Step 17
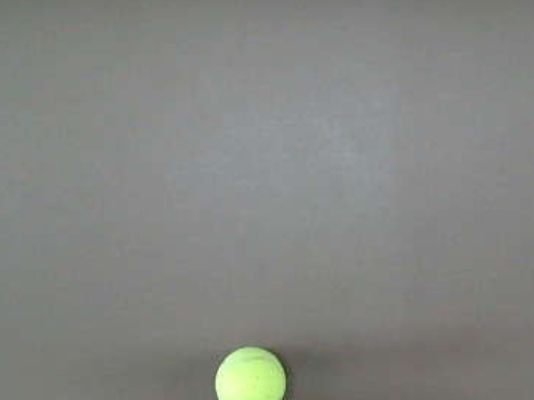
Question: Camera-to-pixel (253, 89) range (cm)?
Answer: 55.9 centimetres

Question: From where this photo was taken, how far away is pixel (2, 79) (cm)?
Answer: 58.1 centimetres

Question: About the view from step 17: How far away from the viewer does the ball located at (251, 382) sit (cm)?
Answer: 50.9 centimetres

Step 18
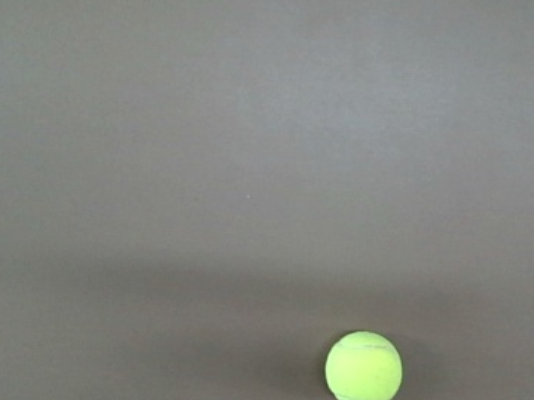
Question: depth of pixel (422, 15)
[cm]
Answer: 48.1 centimetres

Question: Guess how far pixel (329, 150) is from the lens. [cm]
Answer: 49.4 centimetres

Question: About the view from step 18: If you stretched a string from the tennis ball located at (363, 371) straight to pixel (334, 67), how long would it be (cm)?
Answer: 25.4 centimetres

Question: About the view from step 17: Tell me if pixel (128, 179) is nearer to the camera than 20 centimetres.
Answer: nope

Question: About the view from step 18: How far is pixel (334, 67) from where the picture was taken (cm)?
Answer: 49.0 centimetres

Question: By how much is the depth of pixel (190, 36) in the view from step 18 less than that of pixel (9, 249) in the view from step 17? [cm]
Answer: 7.8 centimetres

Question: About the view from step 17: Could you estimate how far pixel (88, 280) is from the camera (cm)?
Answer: 56.9 centimetres

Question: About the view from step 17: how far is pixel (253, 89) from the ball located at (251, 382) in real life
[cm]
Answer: 27.2 centimetres

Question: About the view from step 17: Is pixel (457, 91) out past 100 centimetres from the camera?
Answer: nope

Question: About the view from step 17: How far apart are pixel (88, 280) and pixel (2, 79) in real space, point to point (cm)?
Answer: 20.8 centimetres

